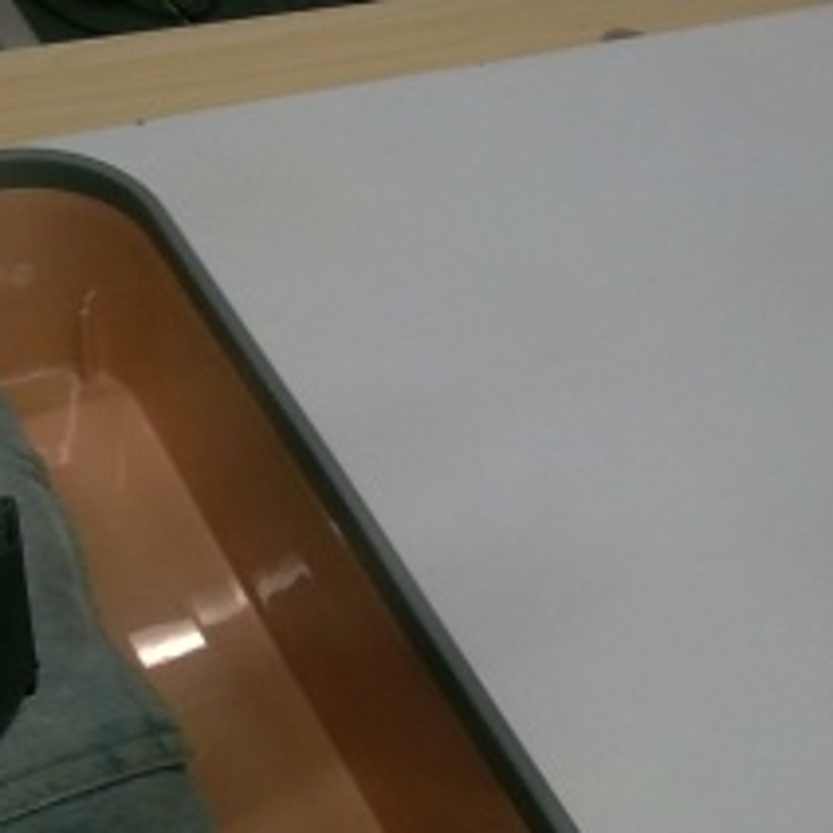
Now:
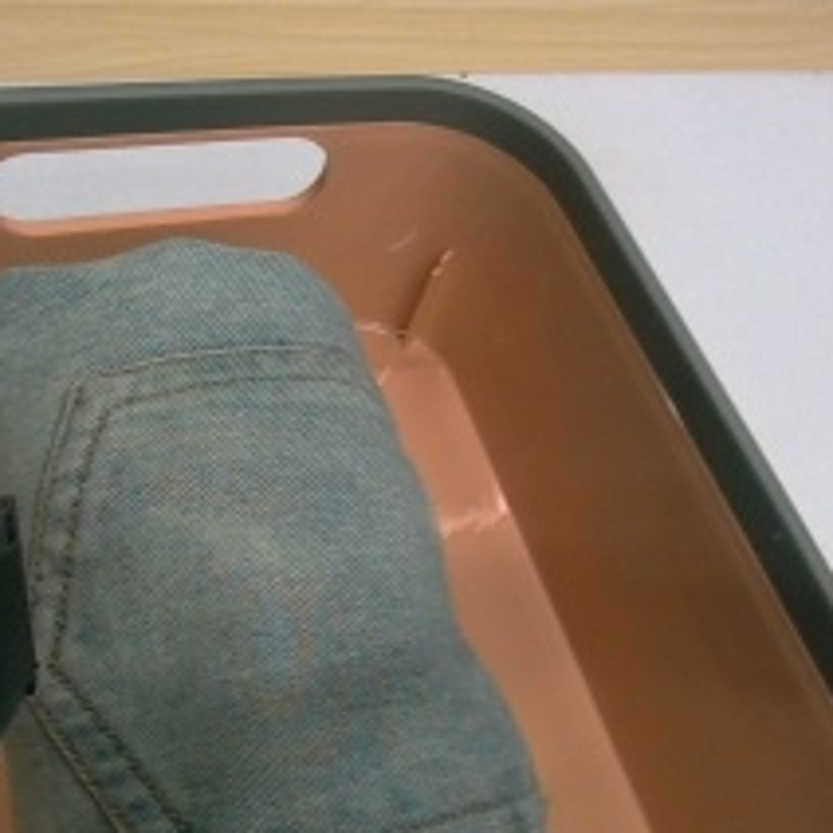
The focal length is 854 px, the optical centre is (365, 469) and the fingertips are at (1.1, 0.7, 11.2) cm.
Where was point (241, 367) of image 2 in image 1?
out of view
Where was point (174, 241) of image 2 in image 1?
out of view
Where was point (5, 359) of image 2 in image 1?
out of view
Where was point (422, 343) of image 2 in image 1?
[106, 375]
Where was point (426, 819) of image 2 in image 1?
[12, 775]
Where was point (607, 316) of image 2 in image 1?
[199, 328]
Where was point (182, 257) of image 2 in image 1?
out of view
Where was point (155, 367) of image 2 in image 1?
out of view
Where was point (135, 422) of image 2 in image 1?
out of view
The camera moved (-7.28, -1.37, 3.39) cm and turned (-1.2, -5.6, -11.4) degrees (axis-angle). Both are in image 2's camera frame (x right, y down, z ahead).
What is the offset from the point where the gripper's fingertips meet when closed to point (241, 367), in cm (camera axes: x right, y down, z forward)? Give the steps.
Match in image 1: out of view, so can't triangulate
Depth ≈ 16.4 cm
Right of the camera = (x − centre x) × depth / focal length = (241 − 365) × 16.4 / 854 = -2.4 cm
Down from the camera = (y − centre y) × depth / focal length = (367 − 469) × 16.4 / 854 = -2.0 cm
From the fingertips = (right, down, depth) − fingertips = (-2.4, -2.0, 16.4) − (1.1, 0.7, 11.2) = (-3.5, -2.7, 5.2) cm
Is that point where the fingertips would close? no
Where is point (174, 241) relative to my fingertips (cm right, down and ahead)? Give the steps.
Match in image 1: out of view, so can't triangulate
Depth ≈ 17.7 cm
Right of the camera = (x − centre x) × depth / focal length = (174 − 365) × 17.7 / 854 = -4.0 cm
Down from the camera = (y − centre y) × depth / focal length = (241 − 469) × 17.7 / 854 = -4.7 cm
From the fingertips = (right, down, depth) − fingertips = (-4.0, -4.7, 17.7) − (1.1, 0.7, 11.2) = (-5.1, -5.4, 6.5) cm
Is that point where the fingertips would close? no
